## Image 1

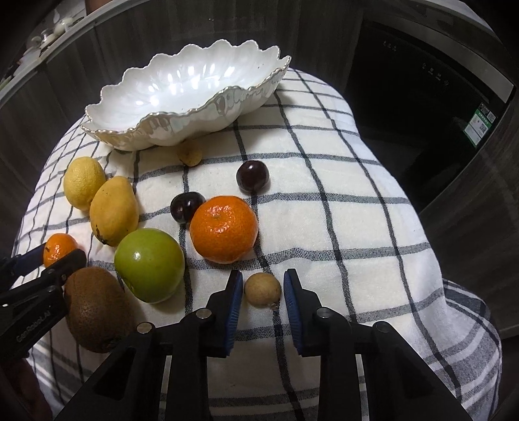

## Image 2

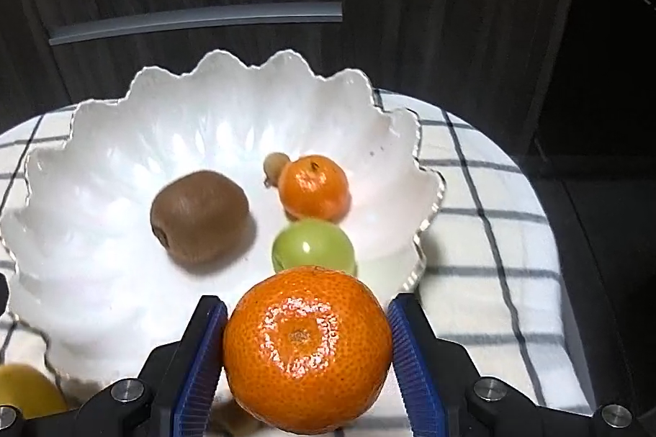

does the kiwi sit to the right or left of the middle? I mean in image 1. left
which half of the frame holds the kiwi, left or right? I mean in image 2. left
